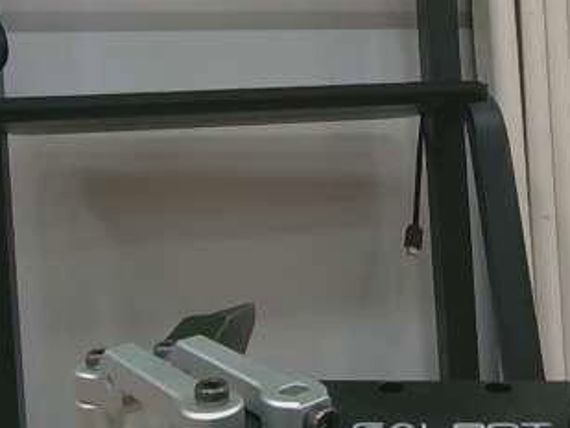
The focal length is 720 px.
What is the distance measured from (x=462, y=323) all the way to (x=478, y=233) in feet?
0.373

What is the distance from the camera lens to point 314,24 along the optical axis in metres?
0.975

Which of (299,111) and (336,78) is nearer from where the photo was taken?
(299,111)

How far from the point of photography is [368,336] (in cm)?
102.1

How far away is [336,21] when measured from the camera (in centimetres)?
98.0

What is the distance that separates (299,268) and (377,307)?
126mm

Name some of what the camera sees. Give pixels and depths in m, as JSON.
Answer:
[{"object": "tall black metal stand", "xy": [439, 37], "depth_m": 0.859}]

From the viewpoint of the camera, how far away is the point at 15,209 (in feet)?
3.020

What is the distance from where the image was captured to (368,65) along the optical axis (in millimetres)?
994

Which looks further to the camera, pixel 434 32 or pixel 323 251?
pixel 323 251

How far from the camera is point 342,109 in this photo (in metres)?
0.725

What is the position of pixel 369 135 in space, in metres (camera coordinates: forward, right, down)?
(1.000, 0.120, -0.110)

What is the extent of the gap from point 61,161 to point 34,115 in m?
0.297

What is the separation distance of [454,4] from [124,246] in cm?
51.1

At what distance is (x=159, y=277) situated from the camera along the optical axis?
3.147 ft

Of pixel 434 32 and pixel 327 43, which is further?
pixel 327 43

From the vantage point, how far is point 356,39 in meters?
0.988

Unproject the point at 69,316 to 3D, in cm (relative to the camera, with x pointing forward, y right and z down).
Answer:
(94.2, -25.9, 12.3)
